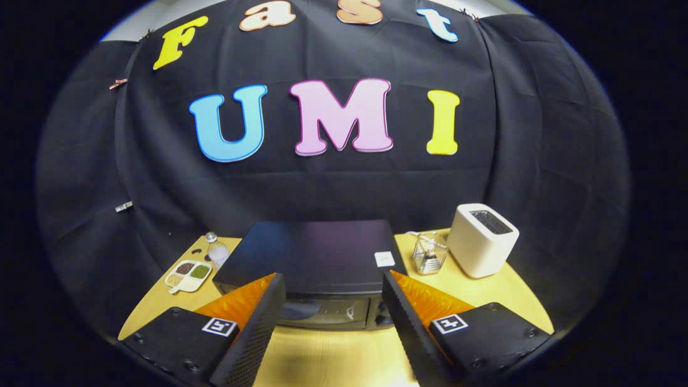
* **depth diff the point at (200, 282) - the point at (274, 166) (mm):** -346
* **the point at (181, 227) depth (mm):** 793
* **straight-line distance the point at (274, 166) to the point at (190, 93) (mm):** 576
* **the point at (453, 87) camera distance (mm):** 710
